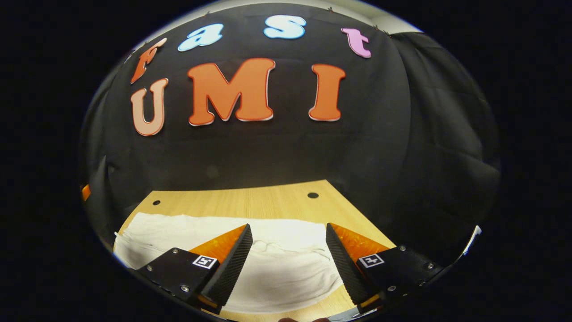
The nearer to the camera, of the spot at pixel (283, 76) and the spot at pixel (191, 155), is the spot at pixel (283, 76).
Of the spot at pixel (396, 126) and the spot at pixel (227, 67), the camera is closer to the spot at pixel (227, 67).
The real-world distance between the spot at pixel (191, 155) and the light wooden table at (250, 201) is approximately 36cm.
